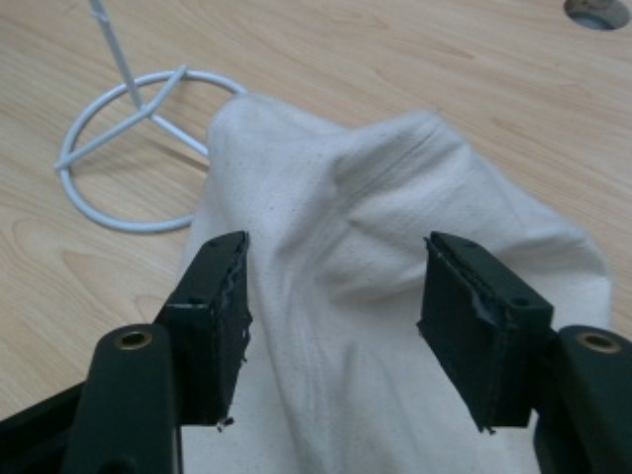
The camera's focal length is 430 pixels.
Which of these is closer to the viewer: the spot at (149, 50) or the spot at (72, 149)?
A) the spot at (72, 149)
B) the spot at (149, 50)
A

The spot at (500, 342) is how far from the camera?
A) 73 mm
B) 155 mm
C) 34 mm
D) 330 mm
A

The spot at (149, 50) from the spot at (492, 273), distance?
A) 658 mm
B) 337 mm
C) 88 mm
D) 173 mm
B

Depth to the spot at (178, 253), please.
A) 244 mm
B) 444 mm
A

